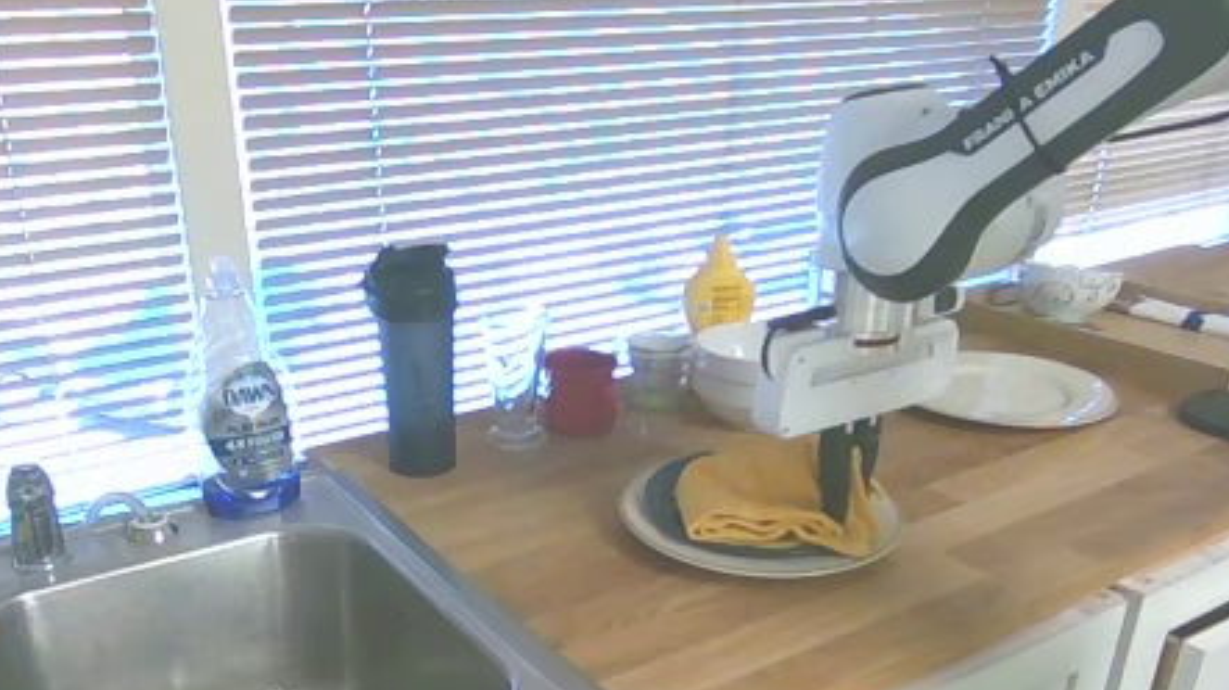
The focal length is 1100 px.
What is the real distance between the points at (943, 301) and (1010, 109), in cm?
25.1
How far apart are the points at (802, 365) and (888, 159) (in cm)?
18.0
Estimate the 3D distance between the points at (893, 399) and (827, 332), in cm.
9.6
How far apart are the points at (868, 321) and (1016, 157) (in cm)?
20.5
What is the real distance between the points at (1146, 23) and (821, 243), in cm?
28.4
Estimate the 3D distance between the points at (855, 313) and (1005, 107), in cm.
21.6
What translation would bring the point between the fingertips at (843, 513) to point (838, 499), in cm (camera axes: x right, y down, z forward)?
-0.9, -1.2, -1.3
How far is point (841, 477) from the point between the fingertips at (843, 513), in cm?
4.3
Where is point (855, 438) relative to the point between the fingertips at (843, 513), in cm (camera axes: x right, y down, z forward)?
-0.4, -6.3, -4.1
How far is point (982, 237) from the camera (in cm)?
70.0
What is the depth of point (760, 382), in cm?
86.5
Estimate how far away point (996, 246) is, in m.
0.725
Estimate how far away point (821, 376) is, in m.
0.864
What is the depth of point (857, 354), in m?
0.876
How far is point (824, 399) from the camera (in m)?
0.870
